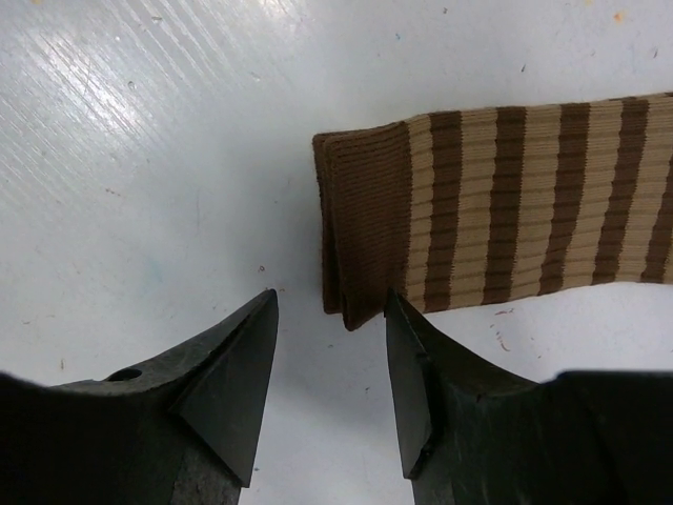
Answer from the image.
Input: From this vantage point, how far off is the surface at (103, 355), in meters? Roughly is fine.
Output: About 0.15 meters.
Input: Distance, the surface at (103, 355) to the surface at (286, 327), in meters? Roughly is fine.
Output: About 0.07 meters.
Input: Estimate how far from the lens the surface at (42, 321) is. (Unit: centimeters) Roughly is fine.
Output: About 14 centimeters.
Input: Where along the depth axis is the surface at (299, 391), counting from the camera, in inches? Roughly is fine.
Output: About 7 inches.
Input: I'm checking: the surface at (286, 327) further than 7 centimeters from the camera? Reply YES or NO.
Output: YES.
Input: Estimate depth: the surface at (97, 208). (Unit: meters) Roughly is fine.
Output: About 0.13 meters.
